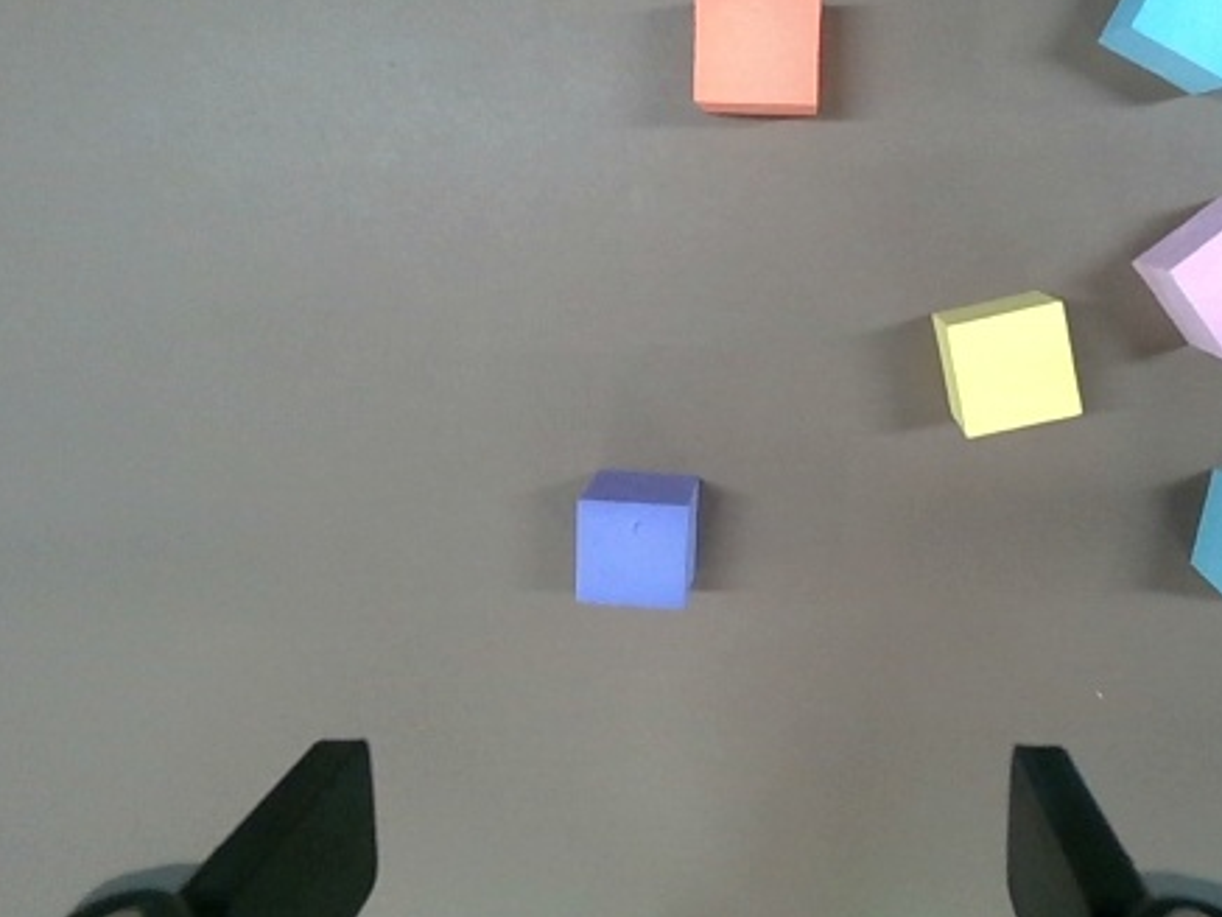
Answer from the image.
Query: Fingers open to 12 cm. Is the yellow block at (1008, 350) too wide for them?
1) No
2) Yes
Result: 1
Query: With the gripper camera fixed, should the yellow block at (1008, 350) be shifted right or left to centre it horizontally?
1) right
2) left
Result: 2
